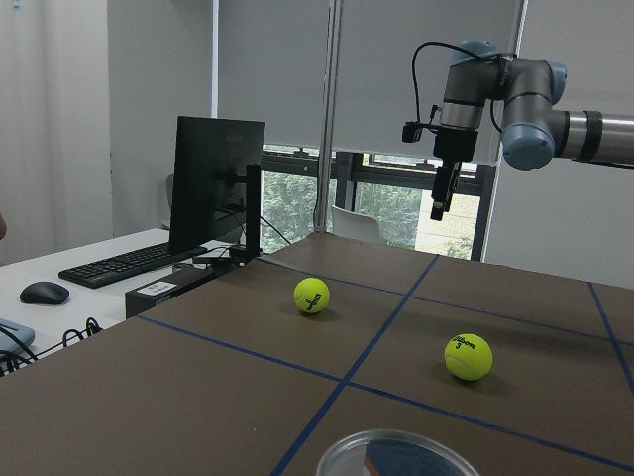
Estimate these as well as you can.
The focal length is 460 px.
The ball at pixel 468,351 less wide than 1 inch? no
